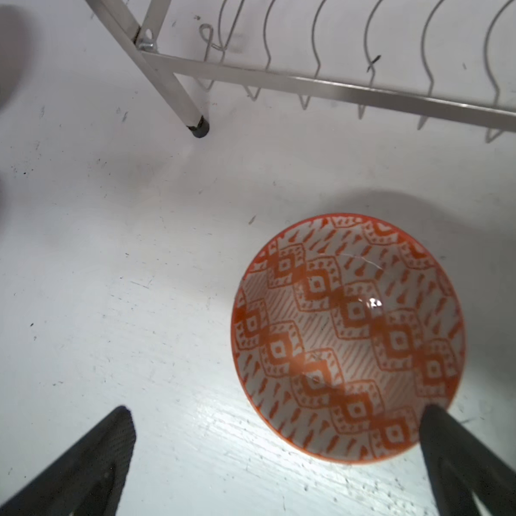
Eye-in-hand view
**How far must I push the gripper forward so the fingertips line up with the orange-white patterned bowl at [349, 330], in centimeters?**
Still 9.1 centimeters.

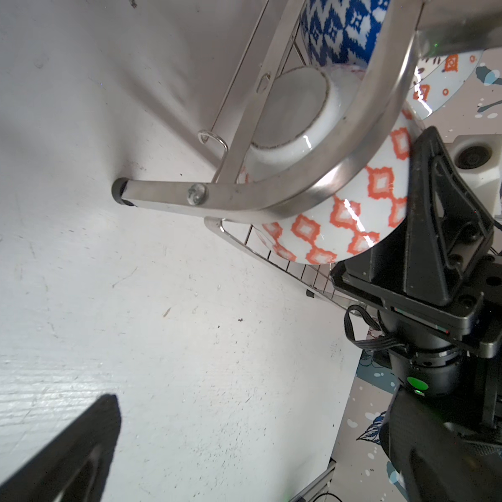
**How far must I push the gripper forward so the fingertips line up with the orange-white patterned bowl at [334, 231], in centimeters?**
Still 6.0 centimeters.

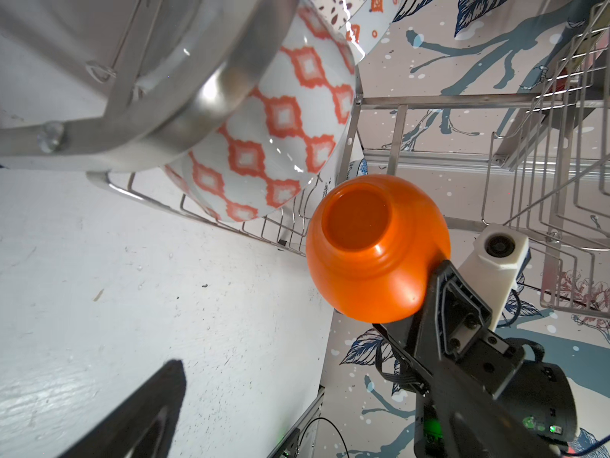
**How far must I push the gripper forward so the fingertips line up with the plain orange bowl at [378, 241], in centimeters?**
Still 7.5 centimeters.

